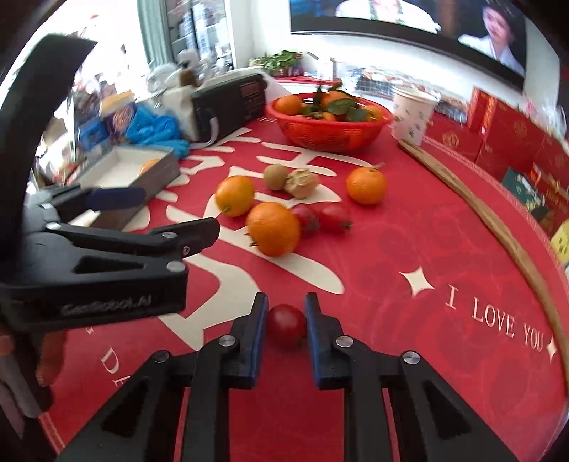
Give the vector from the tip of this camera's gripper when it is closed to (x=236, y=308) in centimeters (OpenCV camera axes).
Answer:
(-3.4, 0.6, 0.5)

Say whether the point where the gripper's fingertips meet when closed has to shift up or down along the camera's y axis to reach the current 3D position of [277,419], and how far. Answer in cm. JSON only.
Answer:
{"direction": "down", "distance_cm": 5.8}

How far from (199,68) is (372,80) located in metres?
1.29

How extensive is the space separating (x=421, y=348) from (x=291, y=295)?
3.64 inches

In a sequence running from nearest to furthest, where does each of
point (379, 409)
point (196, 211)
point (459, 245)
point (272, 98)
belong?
point (379, 409)
point (459, 245)
point (196, 211)
point (272, 98)

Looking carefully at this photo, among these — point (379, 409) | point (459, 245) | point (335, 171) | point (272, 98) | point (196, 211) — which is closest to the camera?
point (379, 409)

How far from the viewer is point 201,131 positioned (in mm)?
283

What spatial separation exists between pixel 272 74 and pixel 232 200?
1949mm

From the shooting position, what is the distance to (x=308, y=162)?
24.2cm

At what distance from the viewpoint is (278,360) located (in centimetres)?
11.2

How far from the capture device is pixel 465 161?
25.8cm

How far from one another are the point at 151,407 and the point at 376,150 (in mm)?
324

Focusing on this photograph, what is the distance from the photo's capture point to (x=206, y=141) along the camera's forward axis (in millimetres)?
297

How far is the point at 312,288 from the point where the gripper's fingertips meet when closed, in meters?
0.02

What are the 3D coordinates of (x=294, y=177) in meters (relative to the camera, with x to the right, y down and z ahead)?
(0.007, -0.057, 0.183)

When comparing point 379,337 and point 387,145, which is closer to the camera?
point 379,337

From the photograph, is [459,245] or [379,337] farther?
[459,245]

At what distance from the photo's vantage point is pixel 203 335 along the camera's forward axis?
0.401ft

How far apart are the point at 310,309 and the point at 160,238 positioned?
0.246ft

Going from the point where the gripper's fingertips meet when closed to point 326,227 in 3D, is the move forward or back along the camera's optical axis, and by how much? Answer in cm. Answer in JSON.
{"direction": "forward", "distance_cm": 3.6}

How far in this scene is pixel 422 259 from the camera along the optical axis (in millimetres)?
148

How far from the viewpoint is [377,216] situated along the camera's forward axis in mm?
179

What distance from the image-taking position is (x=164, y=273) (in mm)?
66

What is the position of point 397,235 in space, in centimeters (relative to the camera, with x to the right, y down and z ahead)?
(9.2, -0.6, 16.5)

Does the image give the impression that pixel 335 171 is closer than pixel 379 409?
No

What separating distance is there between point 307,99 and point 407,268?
309 millimetres

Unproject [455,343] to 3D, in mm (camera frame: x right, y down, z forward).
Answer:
(112, 67, 103)
